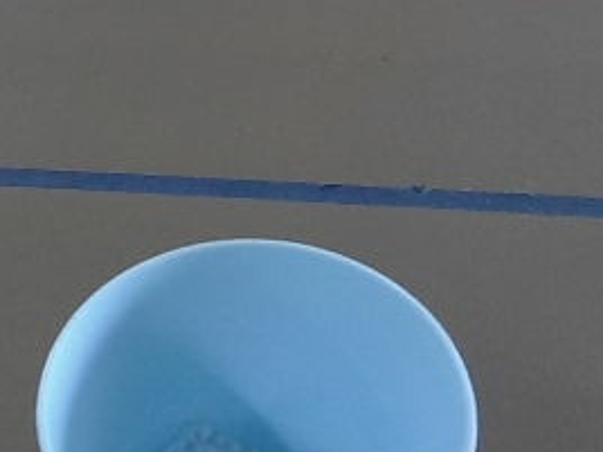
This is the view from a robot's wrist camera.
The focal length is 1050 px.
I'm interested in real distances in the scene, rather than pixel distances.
distance between pixel (95, 7) and pixel (307, 327) - 0.258 m
measured depth of pixel (235, 169) - 0.362 m
pixel (86, 387)–pixel (235, 169) distance - 0.167 m
pixel (32, 273) camera depth - 0.321 m
closer to viewer pixel (95, 7) vs pixel (194, 261) - pixel (194, 261)
pixel (289, 342) distance to camera - 0.224 m
real distance pixel (32, 273) to pixel (289, 342) - 0.127 m
camera-to-pixel (307, 327) distance - 0.221 m
